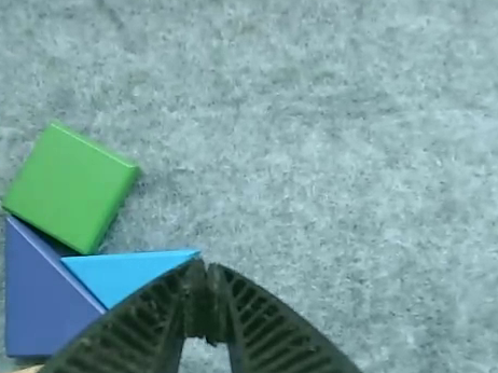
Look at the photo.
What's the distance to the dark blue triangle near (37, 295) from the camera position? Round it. The dark blue triangle near (37, 295) sits about 0.16 m away.
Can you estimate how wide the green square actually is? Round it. roughly 0.04 m
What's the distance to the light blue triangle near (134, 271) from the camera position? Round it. The camera is 0.16 m from the light blue triangle near (134, 271).
